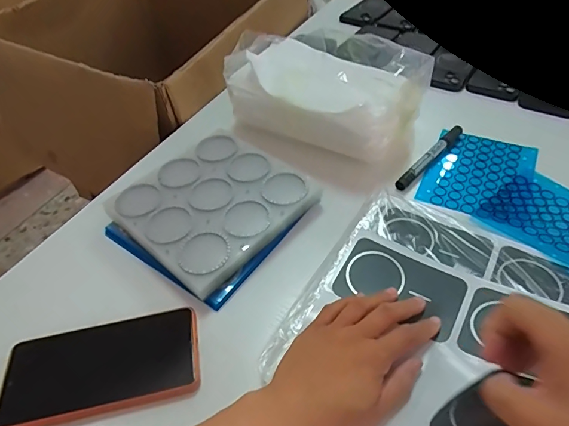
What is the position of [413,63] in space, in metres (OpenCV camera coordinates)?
(0.150, -0.174, 0.478)

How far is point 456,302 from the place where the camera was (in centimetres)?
36.7

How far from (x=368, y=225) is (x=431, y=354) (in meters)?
0.141

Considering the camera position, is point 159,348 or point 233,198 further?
point 233,198

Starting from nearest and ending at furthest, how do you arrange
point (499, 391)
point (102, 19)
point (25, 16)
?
point (499, 391) < point (25, 16) < point (102, 19)

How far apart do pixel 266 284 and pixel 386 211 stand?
0.150 m

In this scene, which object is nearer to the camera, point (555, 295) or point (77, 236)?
point (555, 295)

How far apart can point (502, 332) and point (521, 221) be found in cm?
22.1

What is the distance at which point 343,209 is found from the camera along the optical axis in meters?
0.478

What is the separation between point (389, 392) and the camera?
30.4 cm

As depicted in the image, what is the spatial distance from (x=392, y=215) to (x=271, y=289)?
151 mm

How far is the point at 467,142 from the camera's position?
1.749 ft

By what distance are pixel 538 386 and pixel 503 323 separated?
41 mm

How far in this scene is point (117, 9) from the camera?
1015mm

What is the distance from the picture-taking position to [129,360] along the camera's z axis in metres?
0.379

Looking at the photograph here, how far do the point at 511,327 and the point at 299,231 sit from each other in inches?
9.54

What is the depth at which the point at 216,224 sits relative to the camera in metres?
0.426

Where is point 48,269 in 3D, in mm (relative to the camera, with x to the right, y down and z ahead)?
(-265, 64, 462)

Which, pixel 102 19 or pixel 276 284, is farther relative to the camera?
pixel 102 19

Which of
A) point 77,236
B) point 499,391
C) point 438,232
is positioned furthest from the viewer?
point 77,236

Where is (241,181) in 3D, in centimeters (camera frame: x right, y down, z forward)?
(-4.9, -3.6, 46.9)

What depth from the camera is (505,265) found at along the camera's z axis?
38.8cm

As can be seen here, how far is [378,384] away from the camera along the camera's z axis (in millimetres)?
295
